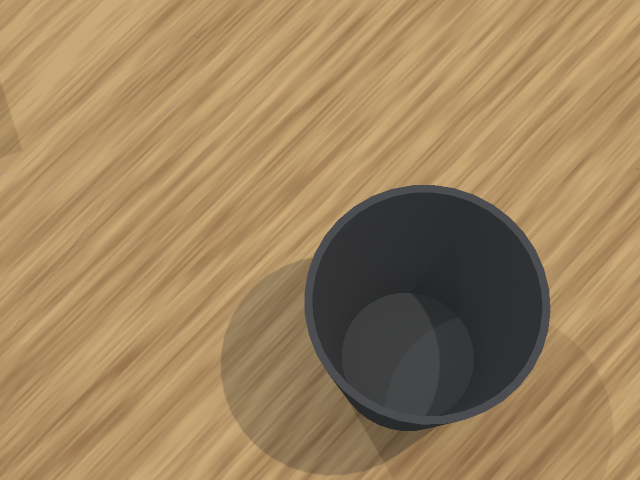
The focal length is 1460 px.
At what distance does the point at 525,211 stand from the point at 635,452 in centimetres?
11.7

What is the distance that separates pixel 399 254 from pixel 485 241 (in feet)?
0.15

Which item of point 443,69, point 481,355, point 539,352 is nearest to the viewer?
point 539,352

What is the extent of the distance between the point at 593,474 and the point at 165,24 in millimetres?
282

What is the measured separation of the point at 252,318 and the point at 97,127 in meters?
0.11

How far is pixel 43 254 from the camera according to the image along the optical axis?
651mm

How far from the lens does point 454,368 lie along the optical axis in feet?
2.08

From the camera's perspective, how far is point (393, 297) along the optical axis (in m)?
0.64

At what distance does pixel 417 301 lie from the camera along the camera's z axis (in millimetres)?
643

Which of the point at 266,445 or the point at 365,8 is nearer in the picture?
the point at 266,445

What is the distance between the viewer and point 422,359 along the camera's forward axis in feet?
2.09

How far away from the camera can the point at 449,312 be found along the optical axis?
0.64 meters

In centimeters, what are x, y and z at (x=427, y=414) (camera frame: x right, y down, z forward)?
(4.6, 7.5, 62.9)

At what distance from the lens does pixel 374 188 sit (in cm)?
66.2

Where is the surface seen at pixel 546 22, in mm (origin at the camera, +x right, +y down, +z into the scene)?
(106, -102, 686)

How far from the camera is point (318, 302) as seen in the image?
1.824 ft

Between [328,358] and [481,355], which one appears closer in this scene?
[328,358]

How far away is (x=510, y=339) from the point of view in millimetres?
579

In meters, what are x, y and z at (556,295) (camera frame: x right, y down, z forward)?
(0.105, 0.025, 0.649)

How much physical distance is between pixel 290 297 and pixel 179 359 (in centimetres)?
5.6

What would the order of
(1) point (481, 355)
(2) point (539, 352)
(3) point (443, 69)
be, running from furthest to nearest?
(3) point (443, 69) → (1) point (481, 355) → (2) point (539, 352)

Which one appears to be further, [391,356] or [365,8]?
[365,8]
